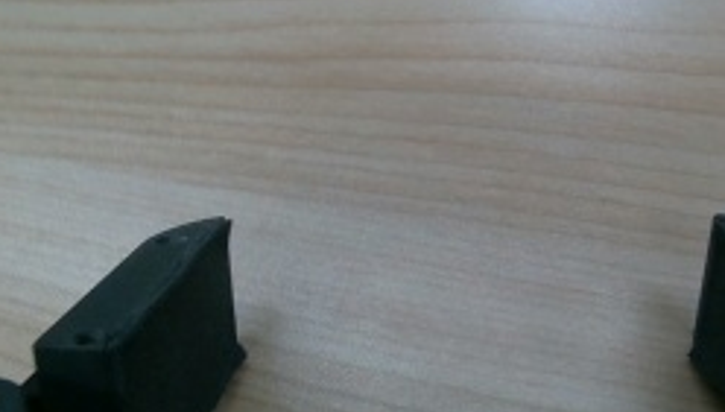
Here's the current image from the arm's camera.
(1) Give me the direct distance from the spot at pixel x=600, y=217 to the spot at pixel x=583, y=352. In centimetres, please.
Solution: That's roughly 2.6 cm.
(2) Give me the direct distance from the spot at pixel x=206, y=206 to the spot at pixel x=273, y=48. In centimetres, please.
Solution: That's roughly 4.1 cm.
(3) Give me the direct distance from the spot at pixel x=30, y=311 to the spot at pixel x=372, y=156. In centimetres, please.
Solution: That's roughly 6.7 cm.
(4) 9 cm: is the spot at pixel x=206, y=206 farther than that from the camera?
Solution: yes
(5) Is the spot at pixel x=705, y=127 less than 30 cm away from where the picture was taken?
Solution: yes
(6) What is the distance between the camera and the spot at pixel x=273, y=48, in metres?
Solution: Roughly 0.142 m from the viewpoint.
